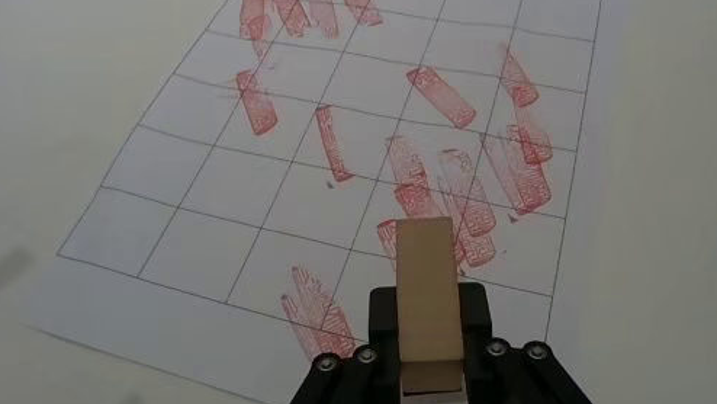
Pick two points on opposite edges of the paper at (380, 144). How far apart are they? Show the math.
True size ≈ 20.1 cm
Endpoints: (161, 87), (570, 194)
Size in the image = √((570 - 161)² + (194 - 87)²) = 423 px
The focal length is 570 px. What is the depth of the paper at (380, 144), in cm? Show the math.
Distance from the camera = focal length × true size / size in the image = 570 × 20.1 / 423 = 27.1 cm
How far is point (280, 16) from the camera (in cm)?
30.3
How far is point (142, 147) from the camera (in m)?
0.264
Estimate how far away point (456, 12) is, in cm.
29.5
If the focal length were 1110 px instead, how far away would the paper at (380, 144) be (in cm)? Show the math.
Distance from the camera = focal length × true size / size in the image = 1110 × 20.1 / 423 = 52.7 cm
